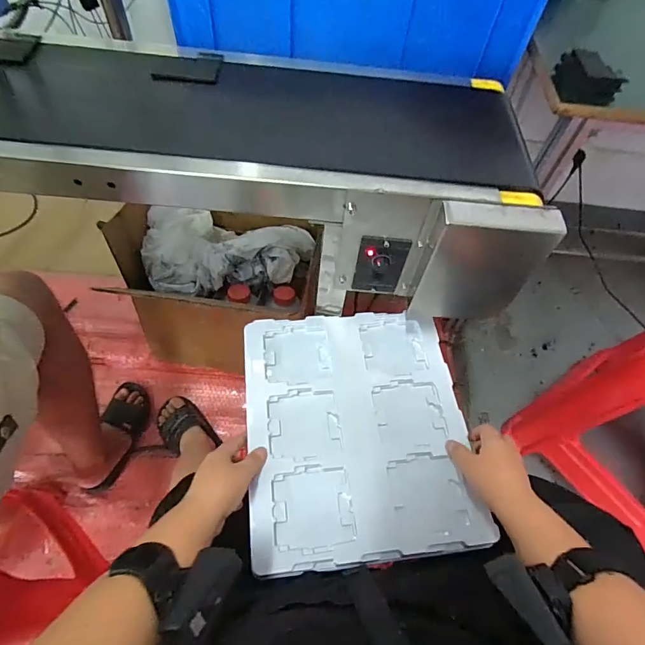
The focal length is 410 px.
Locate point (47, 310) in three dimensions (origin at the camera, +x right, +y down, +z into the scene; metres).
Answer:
(-0.488, -0.022, 0.732)

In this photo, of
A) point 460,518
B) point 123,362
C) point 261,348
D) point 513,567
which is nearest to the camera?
point 513,567

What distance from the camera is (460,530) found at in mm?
480

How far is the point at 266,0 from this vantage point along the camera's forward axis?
0.629 m

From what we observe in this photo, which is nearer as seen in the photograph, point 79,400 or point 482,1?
point 482,1

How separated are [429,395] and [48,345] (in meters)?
0.672

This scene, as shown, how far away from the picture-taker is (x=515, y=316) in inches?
51.72

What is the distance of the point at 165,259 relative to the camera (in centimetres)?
89.3

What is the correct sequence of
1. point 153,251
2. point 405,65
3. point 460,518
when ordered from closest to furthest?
point 460,518
point 405,65
point 153,251

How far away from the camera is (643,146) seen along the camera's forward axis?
50.63 inches

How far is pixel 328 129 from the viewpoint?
0.731 m

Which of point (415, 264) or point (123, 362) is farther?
point (123, 362)

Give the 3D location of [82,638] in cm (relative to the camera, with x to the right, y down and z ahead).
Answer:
(-14.8, 19.5, 25.5)

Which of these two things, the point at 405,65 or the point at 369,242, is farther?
the point at 405,65

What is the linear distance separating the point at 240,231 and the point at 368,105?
1.598 feet

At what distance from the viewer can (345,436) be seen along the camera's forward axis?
0.527 m

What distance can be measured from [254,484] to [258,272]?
1.822 feet

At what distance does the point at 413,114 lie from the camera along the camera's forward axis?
2.309ft

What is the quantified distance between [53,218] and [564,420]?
5.650 ft

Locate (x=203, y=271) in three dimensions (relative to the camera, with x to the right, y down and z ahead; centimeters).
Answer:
(-26.5, -11.4, 91.7)

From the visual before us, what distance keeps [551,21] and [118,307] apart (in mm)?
1328

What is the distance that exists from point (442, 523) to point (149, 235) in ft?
2.682

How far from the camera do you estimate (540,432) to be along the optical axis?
3.300 feet
